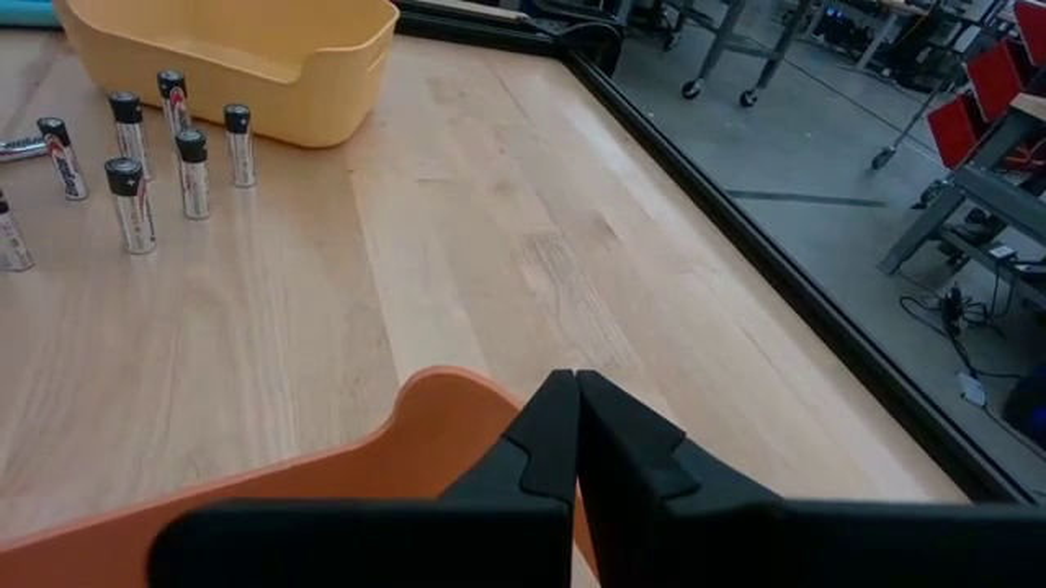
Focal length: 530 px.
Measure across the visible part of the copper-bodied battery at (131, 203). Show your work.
True size: about 4.9 cm
Endpoints: (120, 157), (144, 252)
Apparent size = sqrt((144 - 120)^2 + (252 - 157)^2) = 98 px
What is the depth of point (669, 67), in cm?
355.0
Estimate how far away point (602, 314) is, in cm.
32.7
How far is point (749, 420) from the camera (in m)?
0.294
